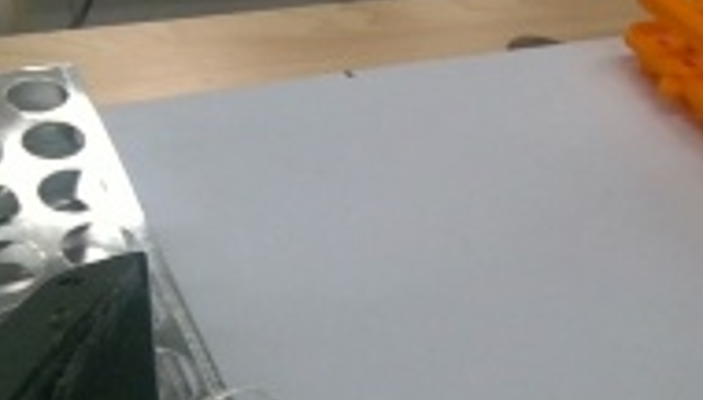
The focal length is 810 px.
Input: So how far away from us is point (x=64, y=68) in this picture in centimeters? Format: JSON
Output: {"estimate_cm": 26.9}
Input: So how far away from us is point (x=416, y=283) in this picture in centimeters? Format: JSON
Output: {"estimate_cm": 31.9}
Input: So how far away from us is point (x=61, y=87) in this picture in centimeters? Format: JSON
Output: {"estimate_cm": 26.2}
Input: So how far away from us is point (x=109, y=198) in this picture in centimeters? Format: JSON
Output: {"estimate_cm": 22.5}
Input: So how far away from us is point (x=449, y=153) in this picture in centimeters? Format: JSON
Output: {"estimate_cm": 38.7}
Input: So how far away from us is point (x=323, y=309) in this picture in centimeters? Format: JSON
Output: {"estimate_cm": 30.2}
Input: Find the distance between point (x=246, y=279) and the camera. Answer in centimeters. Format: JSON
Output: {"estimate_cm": 30.8}
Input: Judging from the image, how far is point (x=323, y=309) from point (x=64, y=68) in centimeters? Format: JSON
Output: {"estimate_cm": 12.2}
